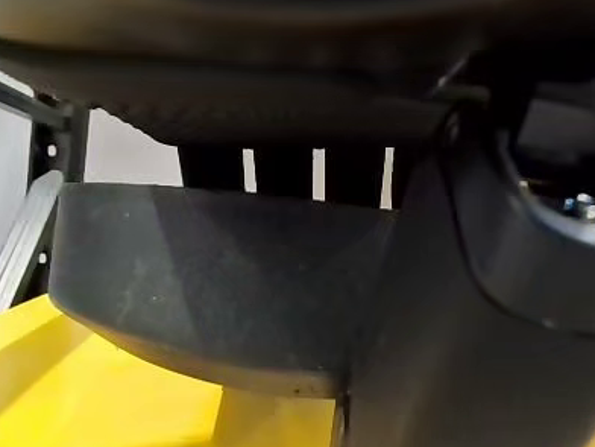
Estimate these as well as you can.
Please compute the straight-line distance between pixel (225, 295) and pixel (401, 370). I need it in centimeters. Leave out the unit. -> 3.6
Say which is more distant from the camera: pixel (73, 391) or pixel (154, 291). -> pixel (73, 391)
Give the depth of pixel (32, 161) relative to the camera. I need it in centimeters. Leave out the unit. -> 56.9
